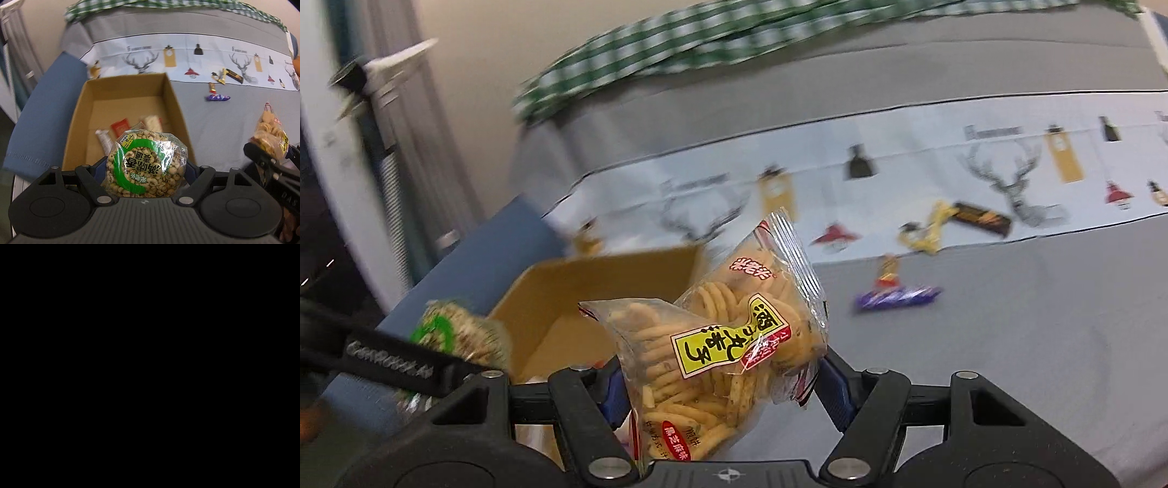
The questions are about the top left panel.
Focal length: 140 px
- Can you estimate how far the small red candy at (x=212, y=88) is from the pale packet at (x=153, y=123)?
- 36.8 centimetres
- The purple bar at (x=217, y=97) vs the open box at (x=174, y=97): is the first one farther from the camera?
- yes
- Find which of the dark bar at (x=234, y=76) and the puff bag at (x=145, y=165) lies farther from the camera.
- the dark bar
